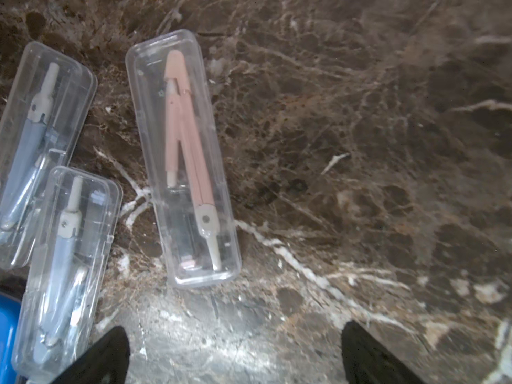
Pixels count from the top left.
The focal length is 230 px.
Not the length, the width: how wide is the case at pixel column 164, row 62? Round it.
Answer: 5 centimeters.
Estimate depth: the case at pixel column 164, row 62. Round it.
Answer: 14 centimeters.
